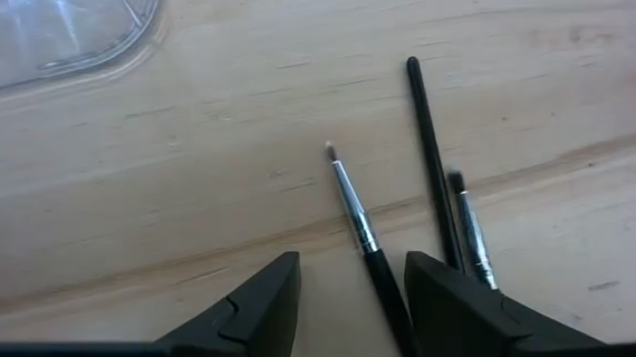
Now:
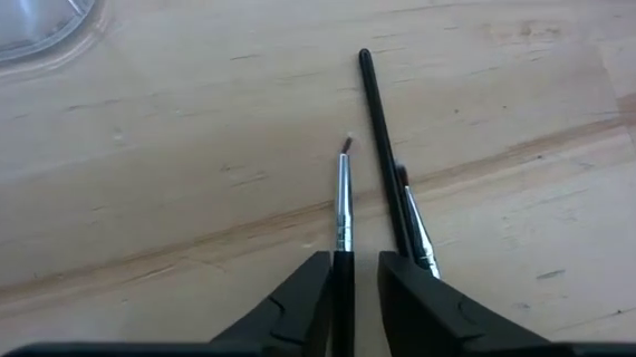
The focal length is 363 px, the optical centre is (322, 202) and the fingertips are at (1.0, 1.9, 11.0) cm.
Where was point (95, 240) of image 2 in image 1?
[151, 241]
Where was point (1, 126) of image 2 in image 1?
[67, 133]
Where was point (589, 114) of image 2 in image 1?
out of view
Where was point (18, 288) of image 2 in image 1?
[80, 286]
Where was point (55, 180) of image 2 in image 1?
[113, 184]
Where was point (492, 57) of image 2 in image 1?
[542, 64]
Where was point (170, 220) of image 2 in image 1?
[221, 223]
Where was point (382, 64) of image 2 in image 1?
[429, 71]
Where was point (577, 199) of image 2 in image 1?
[631, 208]
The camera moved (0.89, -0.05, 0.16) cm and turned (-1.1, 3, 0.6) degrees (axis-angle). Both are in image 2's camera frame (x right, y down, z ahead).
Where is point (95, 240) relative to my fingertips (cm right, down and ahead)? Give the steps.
Same point in image 1: (151, 241)
Lens distortion: small
Without the rotation = (151, 241) rotated by (1.1, -3, -0.6) degrees = (128, 237)
Parallax in x = 128 − 95 = 33 px
Pixels from centre = 128 − 322 = -194 px
Depth = (focal length × move right − pixels from centre × move ahead) ÷ parallax = (363 × 0.89 − (-194) × 0.16) ÷ 33 = (323.07 − (-31.04)) ÷ 33 = 354.11 ÷ 33 = 10.7 cm
Right of the camera = (x − centre x) × depth ÷ focal length = (95 − 322) × 10.7 ÷ 363 = -6.7 cm
Down from the camera = (y − centre y) × depth ÷ focal length = (240 − 202) × 10.7 ÷ 363 = 1.1 cm
From the fingertips = (right, down, depth) − fingertips = (-6.7, 1.1, 10.7) − (1.0, 1.9, 11.0) = (-7.7, -0.8, -0.3) cm
Would closing now pinch that exact spot? no
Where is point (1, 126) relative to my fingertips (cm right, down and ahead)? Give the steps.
Same point in image 1: (67, 133)
Lens distortion: small
Without the rotation = (67, 133) rotated by (1.1, -3, -0.6) degrees = (36, 126)
Parallax in x = 36 − 1 = 35 px
Pixels from centre = 36 − 322 = -286 px
Depth = (focal length × move right − pixels from centre × move ahead) ÷ parallax = (363 × 0.89 − (-286) × 0.16) ÷ 35 = (323.07 − (-45.76)) ÷ 35 = 368.83 ÷ 35 = 10.5 cm
Right of the camera = (x − centre x) × depth ÷ focal length = (1 − 322) × 10.5 ÷ 363 = -9.3 cm
Down from the camera = (y − centre y) × depth ÷ focal length = (126 − 202) × 10.5 ÷ 363 = -2.2 cm
From the fingertips = (right, down, depth) − fingertips = (-9.3, -2.2, 10.5) − (1.0, 1.9, 11.0) = (-10.3, -4.1, -0.5) cm
Would closing now pinch that exact spot? no
